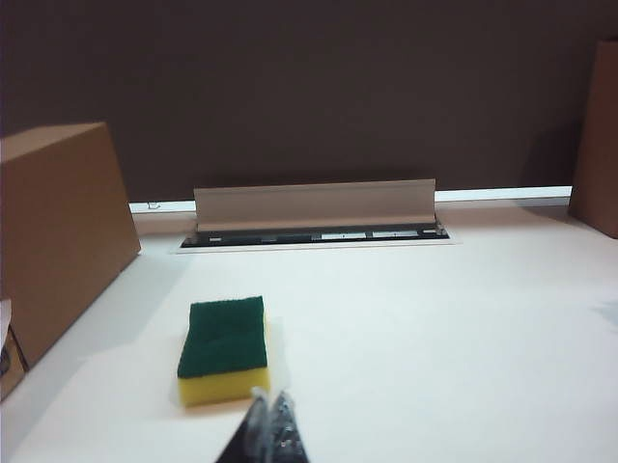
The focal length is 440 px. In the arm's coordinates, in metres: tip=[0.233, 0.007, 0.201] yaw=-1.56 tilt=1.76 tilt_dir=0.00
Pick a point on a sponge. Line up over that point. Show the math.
Sponge: pixel (224, 362)
Going straight down, the gripper lands: below the image
Gap right in the image ≈ -0.074 m
Gap up in the image ≈ 0.210 m
Image right, in the arm's axes = (cos(yaw), sin(yaw)) = (cos(-1.56), sin(-1.56)) = (0.011, -1.000)
Image up, in the arm's axes = (-sin(yaw), cos(yaw)) = (1.000, 0.011)
Move = gap right × image right + gap up × image up = -0.074 × (0.011, -1.000) + 0.210 × (1.000, 0.011) = (0.209, 0.076) m
Target = tip + move = (0.233, 0.007) + (0.209, 0.076) = (0.442, 0.083) m
Distance to move = √(0.209² + 0.076²) = 0.222 m
Lined up to begin with (within 0.02 m)? 0.222 ≥ 0.02, so no
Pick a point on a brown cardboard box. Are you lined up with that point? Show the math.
Brown cardboard box: pixel (70, 238)
Going straight down, the gripper lands: below the image
Gap right in the image ≈ -0.253 m
Gap up in the image ≈ 0.338 m
Image right, in the arm's axes = (cos(yaw), sin(yaw)) = (cos(-1.56), sin(-1.56)) = (0.011, -1.000)
Image up, in the arm's axes = (-sin(yaw), cos(yaw)) = (1.000, 0.011)
Move = gap right × image right + gap up × image up = -0.253 × (0.011, -1.000) + 0.338 × (1.000, 0.011) = (0.335, 0.257) m
Target = tip + move = (0.233, 0.007) + (0.335, 0.257) = (0.568, 0.264) m
Distance to move = √(0.335² + 0.257²) = 0.422 m
Lined up (within 0.02 m)? 0.422 ≥ 0.02, so no
